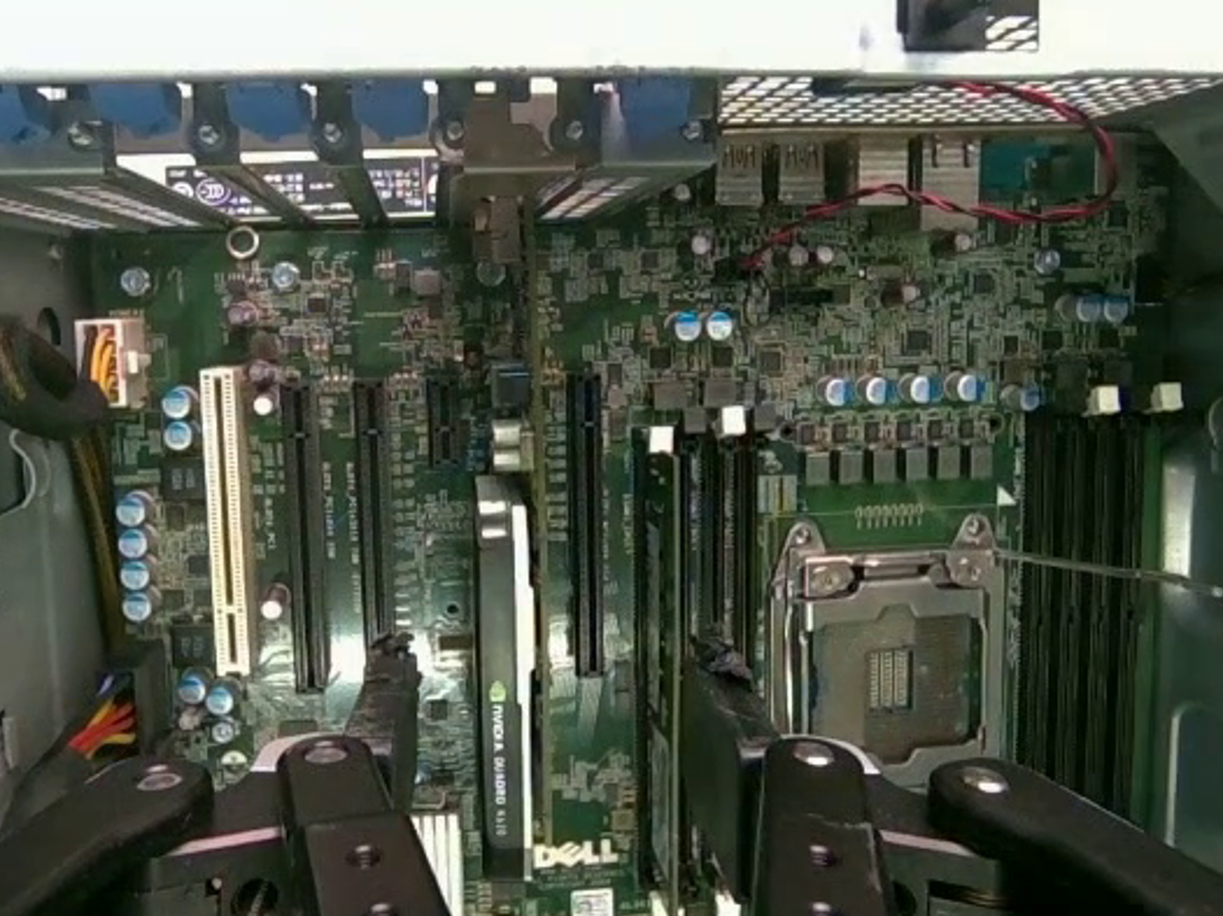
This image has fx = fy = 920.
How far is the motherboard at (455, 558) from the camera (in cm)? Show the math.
True size ≈ 27.2 cm
Opposite edges: (125, 591), (1024, 504)
Size in the image = √((1024 − 125)² + (591 − 504)²) = 903 px
Depth = focal length × true size / size in the image = 920 × 27.2 / 903 = 27.7 cm
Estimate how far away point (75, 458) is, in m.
0.250
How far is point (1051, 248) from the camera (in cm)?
27.9
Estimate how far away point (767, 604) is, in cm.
27.9
